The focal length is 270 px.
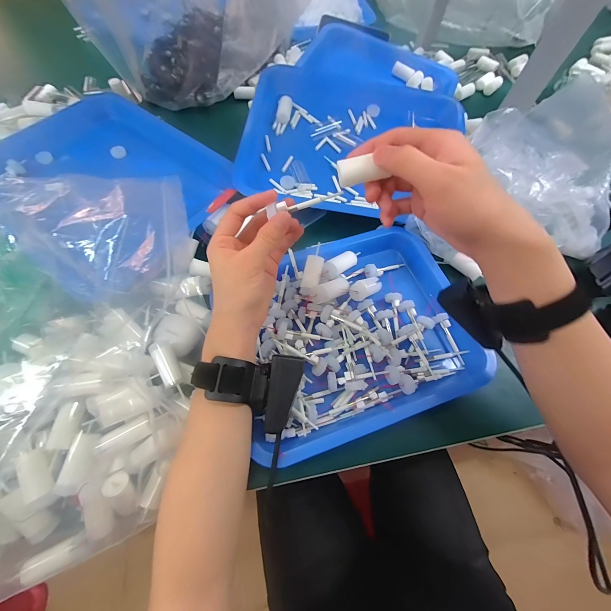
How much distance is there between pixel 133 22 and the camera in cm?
54.9

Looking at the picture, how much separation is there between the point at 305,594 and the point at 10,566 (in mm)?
333

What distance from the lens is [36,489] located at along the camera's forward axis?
23.2 cm

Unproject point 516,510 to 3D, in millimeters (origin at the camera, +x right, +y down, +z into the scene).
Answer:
(611, 593, 780)

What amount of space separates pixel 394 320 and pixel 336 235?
0.149 meters

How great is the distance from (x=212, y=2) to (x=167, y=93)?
26.6 cm

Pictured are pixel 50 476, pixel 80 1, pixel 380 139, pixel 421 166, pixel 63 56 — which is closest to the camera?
pixel 421 166

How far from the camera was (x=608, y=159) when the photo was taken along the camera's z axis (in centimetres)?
32.4

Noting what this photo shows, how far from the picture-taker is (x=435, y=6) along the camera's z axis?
1.826 feet

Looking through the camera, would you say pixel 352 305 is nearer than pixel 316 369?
No

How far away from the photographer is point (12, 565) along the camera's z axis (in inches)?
9.55

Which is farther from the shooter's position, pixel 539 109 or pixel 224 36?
pixel 224 36

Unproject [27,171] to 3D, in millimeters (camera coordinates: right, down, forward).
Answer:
(-420, -202, 406)

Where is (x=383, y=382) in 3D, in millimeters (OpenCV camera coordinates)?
(89, 87, 306)

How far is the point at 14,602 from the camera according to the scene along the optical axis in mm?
675

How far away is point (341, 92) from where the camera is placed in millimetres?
468

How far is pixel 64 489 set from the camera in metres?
0.233

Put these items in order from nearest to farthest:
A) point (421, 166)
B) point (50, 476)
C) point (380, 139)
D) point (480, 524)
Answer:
1. point (421, 166)
2. point (380, 139)
3. point (50, 476)
4. point (480, 524)

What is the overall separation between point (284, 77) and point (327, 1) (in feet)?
1.347

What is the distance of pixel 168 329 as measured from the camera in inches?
11.95

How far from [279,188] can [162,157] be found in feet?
0.662

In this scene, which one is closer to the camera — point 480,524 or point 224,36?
point 224,36

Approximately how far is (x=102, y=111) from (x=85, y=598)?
4.173 feet
